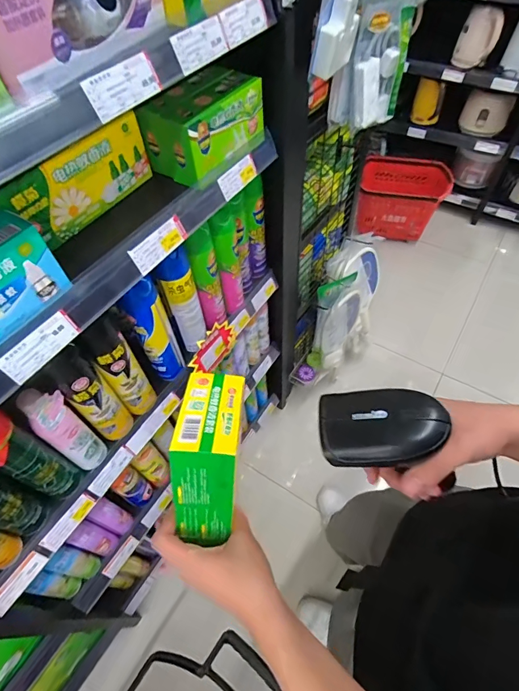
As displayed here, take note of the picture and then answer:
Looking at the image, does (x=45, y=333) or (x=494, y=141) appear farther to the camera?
(x=494, y=141)

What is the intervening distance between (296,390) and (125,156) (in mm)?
1260

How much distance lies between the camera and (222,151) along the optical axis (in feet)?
1.98

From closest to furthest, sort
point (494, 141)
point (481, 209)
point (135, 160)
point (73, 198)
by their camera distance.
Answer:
point (73, 198)
point (135, 160)
point (494, 141)
point (481, 209)

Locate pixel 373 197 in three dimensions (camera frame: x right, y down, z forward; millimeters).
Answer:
(570, -744, 1902)

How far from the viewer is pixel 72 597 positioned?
2.824 ft

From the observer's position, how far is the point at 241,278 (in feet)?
2.84

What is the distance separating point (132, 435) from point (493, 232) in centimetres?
221.3

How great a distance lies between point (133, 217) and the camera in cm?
64.0

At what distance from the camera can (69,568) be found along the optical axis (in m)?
0.81

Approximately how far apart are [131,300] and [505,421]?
51.2 cm

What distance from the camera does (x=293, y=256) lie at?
103.6 centimetres

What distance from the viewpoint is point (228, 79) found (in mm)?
596

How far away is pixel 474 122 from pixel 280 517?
204.1 centimetres

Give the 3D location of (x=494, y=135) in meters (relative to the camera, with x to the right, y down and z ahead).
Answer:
(1.157, -1.036, 1.871)

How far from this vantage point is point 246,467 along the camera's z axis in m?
1.46

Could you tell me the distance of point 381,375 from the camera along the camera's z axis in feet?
5.93

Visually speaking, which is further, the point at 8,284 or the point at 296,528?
the point at 296,528

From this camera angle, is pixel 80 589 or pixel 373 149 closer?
pixel 80 589

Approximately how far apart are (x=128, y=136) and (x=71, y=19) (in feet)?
0.63

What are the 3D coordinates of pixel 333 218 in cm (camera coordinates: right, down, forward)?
(22.7, -39.1, 116.4)

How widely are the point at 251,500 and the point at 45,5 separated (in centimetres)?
131.6

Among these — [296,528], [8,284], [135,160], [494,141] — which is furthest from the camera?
[494,141]
